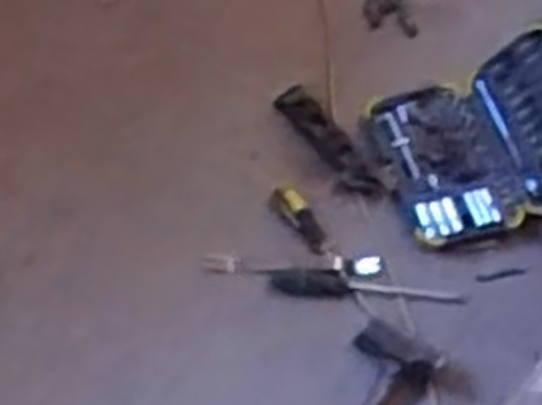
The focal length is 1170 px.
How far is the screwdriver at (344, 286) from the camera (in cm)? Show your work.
Edge pixels: (270, 286), (462, 296)
Actual size across the line of sight ≈ 26.1 cm
Apparent size = √((462 - 270)² + (296 - 286)²) = 192 px
Depth = focal length × actual size / apparent size = 1170 × 26.1 / 192 = 159.0 cm
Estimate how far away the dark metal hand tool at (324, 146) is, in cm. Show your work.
Edge pixels: (286, 90), (374, 198)
Actual size across the line of sight ≈ 20.5 cm
Apparent size = √((374 - 286)² + (198 - 90)²) = 139 px
Depth = focal length × actual size / apparent size = 1170 × 20.5 / 139 = 172.6 cm
